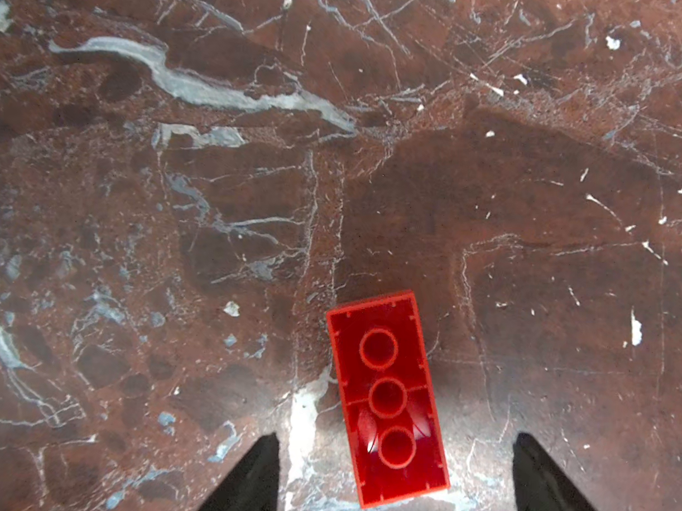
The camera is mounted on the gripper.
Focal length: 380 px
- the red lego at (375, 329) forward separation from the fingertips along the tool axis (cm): 4.1
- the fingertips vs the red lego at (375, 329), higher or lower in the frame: lower
